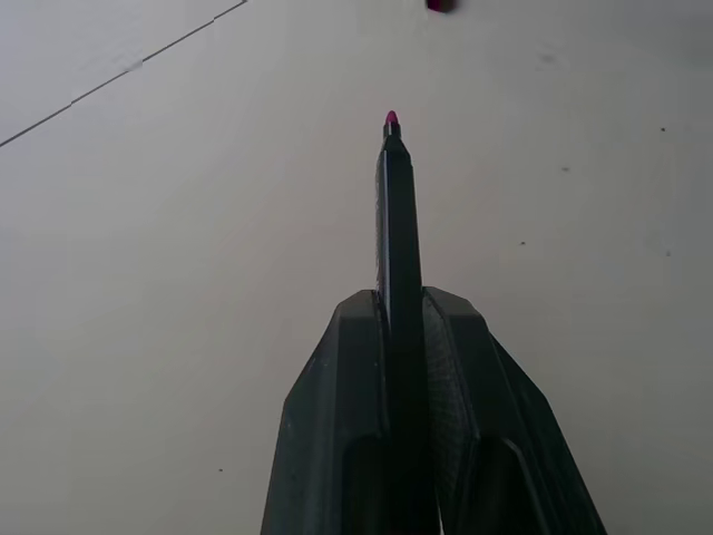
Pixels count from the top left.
Give me the depth of point (x=309, y=440). Measure in centimeters. -> Maybe 5.9 cm.
In this picture, how far from the camera is point (x=416, y=430)? Measure in centimeters. -> Maybe 7.3 cm.
Range to point (x=492, y=344)? Measure in centimeters. -> It's 6.9 cm away.
What depth does the camera see point (x=453, y=328) at? Measure in centimeters. -> About 7.1 cm.
Does point (x=299, y=424) appear deeper in the image than point (x=371, y=305)? Reply YES or NO. -> NO.
Camera-to-point (x=452, y=381) range? Measure in centimeters. -> 6.5 cm, roughly.
In three-dimensional space, how far apart are point (x=299, y=424) and point (x=452, y=381)? Measure in centimeters. -> Somewhere around 2.3 cm.
